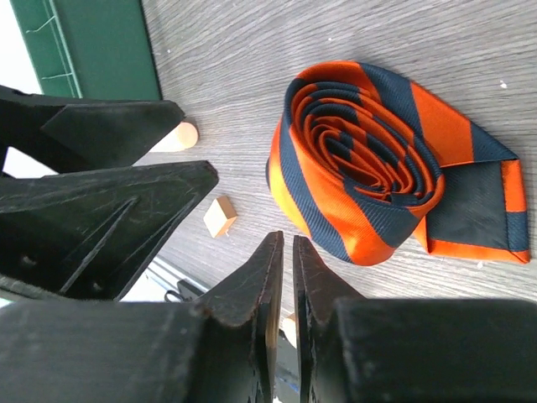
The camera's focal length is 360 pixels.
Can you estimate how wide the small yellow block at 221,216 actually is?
3.1 centimeters.
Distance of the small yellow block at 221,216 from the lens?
36.3 centimeters.
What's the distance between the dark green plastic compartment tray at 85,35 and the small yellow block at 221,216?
21.0 centimeters.
